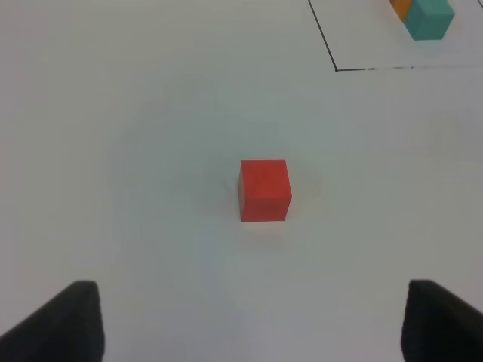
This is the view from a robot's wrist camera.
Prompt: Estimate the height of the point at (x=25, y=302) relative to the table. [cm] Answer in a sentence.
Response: Measured up from the table, the point at (x=25, y=302) is at 0.0 cm.

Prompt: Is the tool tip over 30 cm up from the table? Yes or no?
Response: No

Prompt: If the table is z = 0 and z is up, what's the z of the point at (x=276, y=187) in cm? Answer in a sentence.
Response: Measured up from the table, the point at (x=276, y=187) is at 3.9 cm.

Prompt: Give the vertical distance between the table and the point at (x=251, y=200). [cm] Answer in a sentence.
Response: Measured up from the table, the point at (x=251, y=200) is at 3.3 cm.

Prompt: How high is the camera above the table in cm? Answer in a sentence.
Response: The lens's height over the table is 33.8 cm.

